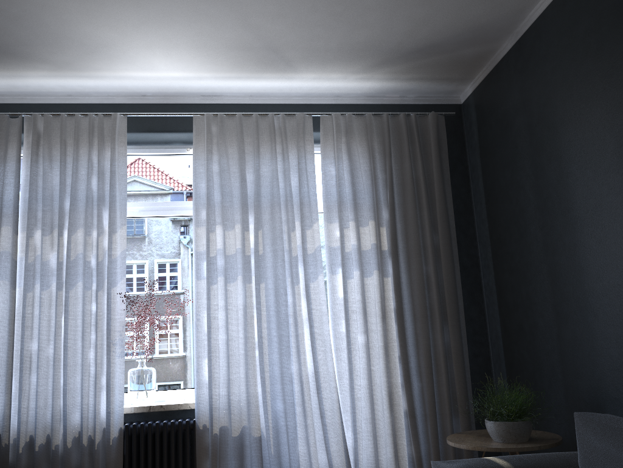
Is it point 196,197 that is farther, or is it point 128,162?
point 128,162

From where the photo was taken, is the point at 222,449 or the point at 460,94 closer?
the point at 222,449

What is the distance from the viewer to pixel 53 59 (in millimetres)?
3376

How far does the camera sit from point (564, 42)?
9.46 feet

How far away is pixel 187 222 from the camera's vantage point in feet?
13.1

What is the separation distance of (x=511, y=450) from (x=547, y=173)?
1525mm

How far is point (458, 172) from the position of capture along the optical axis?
13.5 feet

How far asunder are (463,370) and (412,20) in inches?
88.2

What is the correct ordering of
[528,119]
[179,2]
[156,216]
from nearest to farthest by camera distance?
[179,2] → [528,119] → [156,216]

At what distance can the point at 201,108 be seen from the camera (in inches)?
156

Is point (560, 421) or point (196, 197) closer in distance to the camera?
point (560, 421)

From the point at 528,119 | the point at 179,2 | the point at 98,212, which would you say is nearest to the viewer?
the point at 179,2

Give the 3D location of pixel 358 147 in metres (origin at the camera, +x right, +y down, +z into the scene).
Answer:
(0.33, -0.68, 3.85)

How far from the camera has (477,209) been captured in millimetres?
4015

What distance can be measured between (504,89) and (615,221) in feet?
4.50

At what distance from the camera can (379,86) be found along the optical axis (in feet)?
13.1

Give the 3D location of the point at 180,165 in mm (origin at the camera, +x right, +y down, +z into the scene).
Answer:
(-986, -582, 4076)

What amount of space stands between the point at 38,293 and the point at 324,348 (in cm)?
185

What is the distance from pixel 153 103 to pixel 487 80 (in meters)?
2.39

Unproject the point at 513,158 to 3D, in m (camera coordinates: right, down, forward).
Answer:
(1.30, -0.54, 3.46)

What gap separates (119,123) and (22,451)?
84.0 inches

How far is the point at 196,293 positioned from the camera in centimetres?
352

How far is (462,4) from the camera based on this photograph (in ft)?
10.0
